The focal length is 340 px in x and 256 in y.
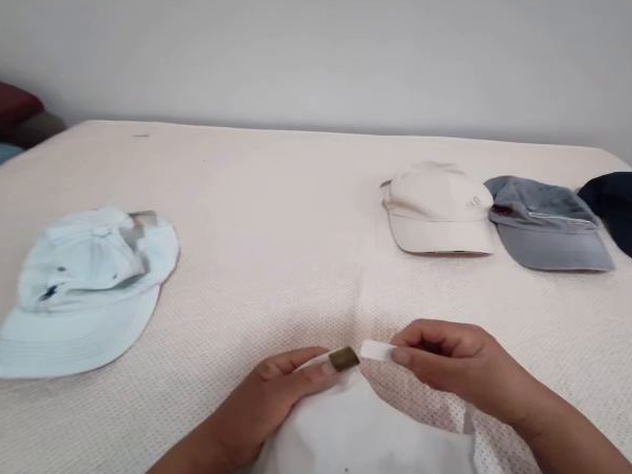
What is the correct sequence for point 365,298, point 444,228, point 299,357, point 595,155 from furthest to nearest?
point 595,155 > point 444,228 > point 365,298 > point 299,357

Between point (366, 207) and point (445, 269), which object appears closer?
point (445, 269)

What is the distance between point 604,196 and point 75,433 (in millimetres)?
804

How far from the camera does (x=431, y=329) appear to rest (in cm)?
25.1

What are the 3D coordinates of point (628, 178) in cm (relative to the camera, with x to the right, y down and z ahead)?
(52.8, -13.2, 50.9)

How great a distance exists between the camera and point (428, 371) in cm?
23.1

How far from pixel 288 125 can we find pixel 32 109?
0.517m

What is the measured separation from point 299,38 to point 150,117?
0.408 metres

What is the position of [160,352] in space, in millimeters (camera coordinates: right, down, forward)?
(-161, 165, 382)

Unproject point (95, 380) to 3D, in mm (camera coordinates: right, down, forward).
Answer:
(-214, 191, 364)

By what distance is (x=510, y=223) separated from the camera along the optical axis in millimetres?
497

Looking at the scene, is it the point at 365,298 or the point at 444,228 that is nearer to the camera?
the point at 365,298

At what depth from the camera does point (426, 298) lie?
416 millimetres

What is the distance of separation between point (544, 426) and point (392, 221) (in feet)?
1.255

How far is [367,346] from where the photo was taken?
256 millimetres

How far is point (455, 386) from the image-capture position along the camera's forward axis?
22.2cm

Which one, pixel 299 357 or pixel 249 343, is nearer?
pixel 299 357

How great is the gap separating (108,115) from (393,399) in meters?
0.988

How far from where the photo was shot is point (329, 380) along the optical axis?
249 mm

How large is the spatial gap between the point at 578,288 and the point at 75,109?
117.6 centimetres

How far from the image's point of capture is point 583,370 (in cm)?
33.3

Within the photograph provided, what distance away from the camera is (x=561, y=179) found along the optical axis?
620 millimetres

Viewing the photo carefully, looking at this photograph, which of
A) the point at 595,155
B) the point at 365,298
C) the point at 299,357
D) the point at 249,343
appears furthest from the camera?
the point at 595,155
